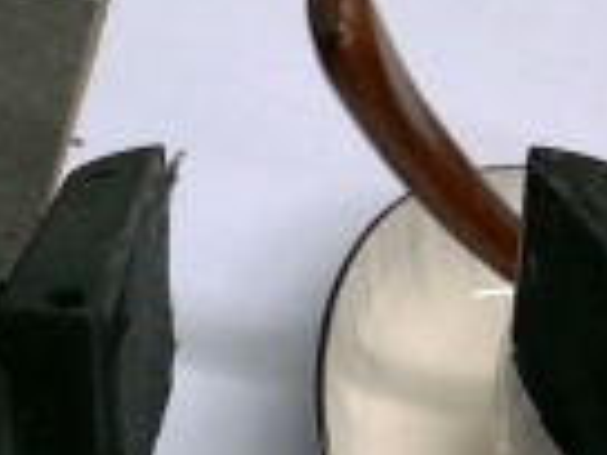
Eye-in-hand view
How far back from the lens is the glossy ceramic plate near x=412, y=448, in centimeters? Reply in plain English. The glossy ceramic plate near x=412, y=448 appears at a camera distance of 21.8 centimeters.
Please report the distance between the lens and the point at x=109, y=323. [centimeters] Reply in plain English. Looking through the camera, the point at x=109, y=323 is about 7.8 centimeters away.
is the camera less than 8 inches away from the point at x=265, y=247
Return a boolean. False
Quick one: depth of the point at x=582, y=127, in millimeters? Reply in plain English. The depth of the point at x=582, y=127 is 346 millimeters.
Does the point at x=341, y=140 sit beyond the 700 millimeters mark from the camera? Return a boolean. False
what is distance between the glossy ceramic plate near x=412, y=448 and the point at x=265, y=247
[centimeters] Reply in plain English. A string stretched from the glossy ceramic plate near x=412, y=448 to the point at x=265, y=247 would measure 6.8 centimeters.
